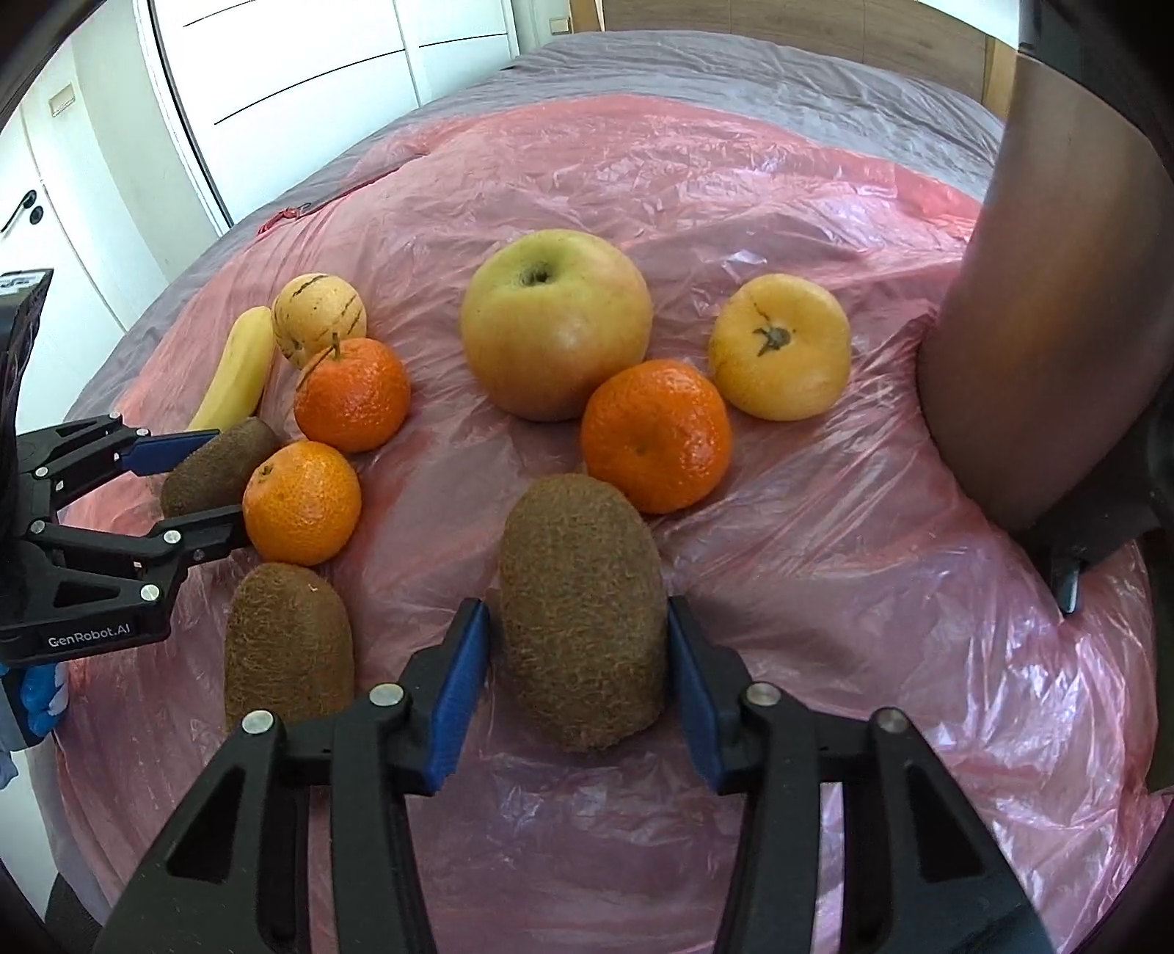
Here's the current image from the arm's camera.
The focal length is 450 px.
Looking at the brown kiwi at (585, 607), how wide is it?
~0.039 m.
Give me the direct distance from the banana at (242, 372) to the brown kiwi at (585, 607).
~0.216 m.
